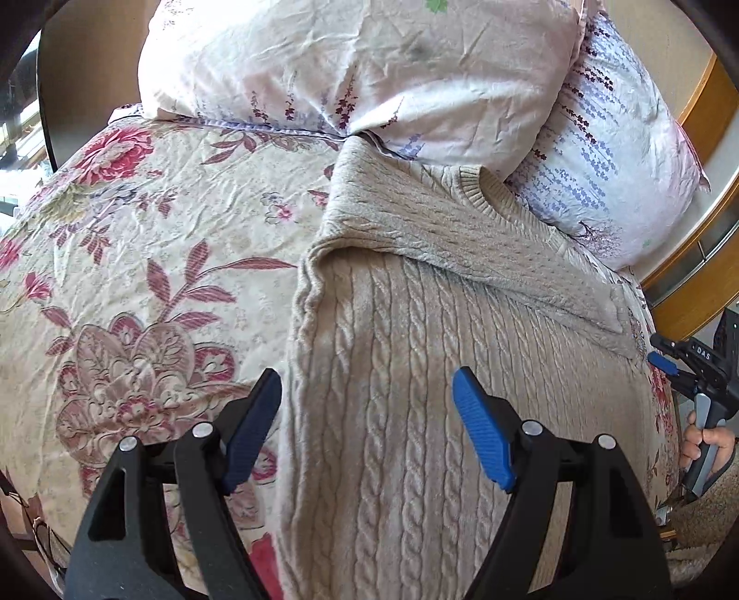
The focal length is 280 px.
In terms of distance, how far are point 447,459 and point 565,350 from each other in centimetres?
18.8

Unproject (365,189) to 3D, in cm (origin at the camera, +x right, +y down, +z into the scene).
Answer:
(-0.2, -9.4, 22.8)

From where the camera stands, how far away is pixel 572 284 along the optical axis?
291 millimetres

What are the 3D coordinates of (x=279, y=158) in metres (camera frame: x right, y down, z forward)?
(-0.092, -0.149, 0.259)

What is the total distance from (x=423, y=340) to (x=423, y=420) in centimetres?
5.4

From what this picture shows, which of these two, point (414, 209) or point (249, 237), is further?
point (414, 209)

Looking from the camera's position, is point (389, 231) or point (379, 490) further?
point (389, 231)

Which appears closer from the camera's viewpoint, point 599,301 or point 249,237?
point 249,237

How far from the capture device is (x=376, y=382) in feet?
0.521

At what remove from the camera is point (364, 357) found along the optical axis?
164 millimetres

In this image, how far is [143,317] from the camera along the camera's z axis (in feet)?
0.449

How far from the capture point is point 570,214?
35.6 cm

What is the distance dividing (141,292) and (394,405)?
17.9 centimetres

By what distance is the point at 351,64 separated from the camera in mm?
209

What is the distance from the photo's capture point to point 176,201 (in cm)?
19.2

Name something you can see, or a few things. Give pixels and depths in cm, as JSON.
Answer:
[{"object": "cream sweater", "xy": [416, 369], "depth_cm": 17.2}]

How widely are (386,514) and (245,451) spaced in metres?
0.101

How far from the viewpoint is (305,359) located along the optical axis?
147mm
